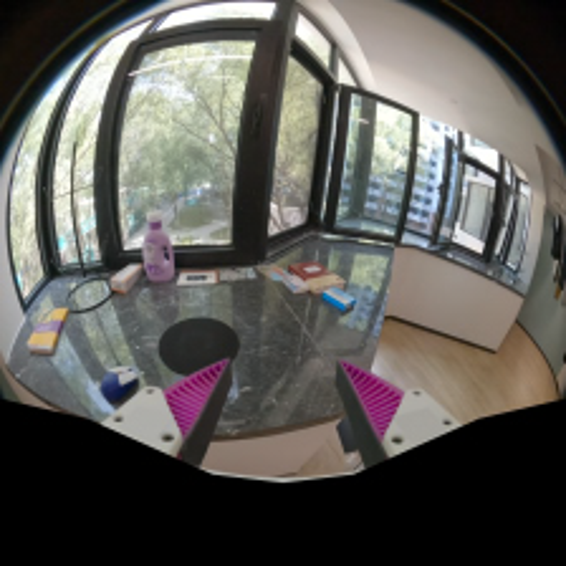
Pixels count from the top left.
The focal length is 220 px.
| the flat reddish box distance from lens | 91.9 cm |
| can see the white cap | Y |
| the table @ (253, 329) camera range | 60.7 cm |
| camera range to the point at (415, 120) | 108.5 cm |
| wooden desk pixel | can't see any wooden desk |
